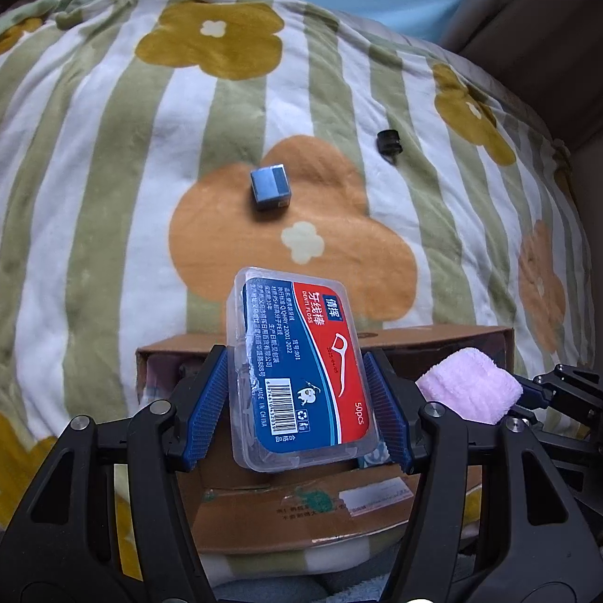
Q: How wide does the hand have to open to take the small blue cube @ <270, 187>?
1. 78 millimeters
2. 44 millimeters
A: 2. 44 millimeters
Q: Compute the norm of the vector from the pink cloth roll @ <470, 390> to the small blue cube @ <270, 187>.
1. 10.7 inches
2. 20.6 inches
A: 1. 10.7 inches
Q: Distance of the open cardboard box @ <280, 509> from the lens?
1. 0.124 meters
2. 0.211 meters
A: 2. 0.211 meters
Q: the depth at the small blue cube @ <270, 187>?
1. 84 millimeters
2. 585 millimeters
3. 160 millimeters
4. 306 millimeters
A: 4. 306 millimeters
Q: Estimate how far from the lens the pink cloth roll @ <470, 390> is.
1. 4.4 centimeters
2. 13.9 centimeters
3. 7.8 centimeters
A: 2. 13.9 centimeters
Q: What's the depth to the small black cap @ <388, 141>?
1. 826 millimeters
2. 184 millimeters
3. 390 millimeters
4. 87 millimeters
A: 3. 390 millimeters
